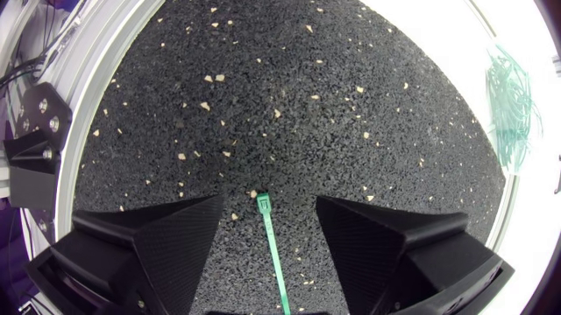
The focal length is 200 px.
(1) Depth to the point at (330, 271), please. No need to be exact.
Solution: Approx. 14 centimeters
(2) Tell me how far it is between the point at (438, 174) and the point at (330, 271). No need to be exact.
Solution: Approx. 14 centimeters
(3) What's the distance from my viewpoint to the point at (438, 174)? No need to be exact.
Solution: Approx. 15 centimeters
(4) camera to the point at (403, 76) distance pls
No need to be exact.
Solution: Approx. 15 centimeters
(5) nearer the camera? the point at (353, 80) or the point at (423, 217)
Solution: The point at (423, 217)
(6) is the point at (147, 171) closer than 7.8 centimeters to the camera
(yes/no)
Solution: No
